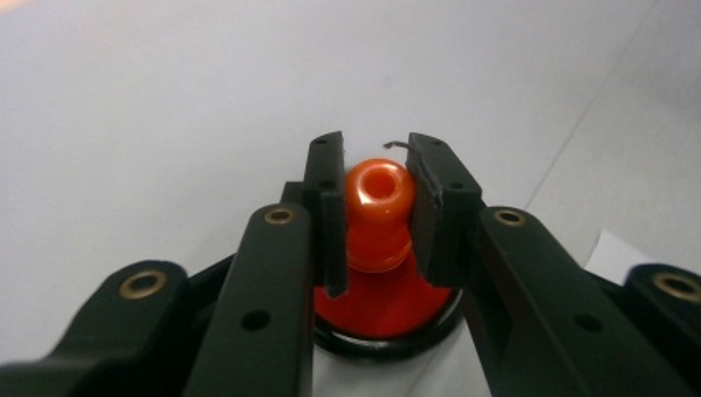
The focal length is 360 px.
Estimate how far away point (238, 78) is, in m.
0.182
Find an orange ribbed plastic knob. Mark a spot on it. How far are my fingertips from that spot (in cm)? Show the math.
Where the fingertips would meet: pixel (366, 183), depth ≈ 10.8 cm
Orange ribbed plastic knob: pixel (377, 181), depth ≈ 10.0 cm
Ahead = object depth - fingertip depth = 10.0 - 10.8 = -0.8 cm
Right of the fingertips ≈ 0.3 cm
Down from the fingertips ≈ 0.0 cm
Total distance = √(ahead² + right² + down²) = √((-0.8)² + 0.3² + 0.0²) = 0.9 cm
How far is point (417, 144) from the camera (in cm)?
9.6
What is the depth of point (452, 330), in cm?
10.7
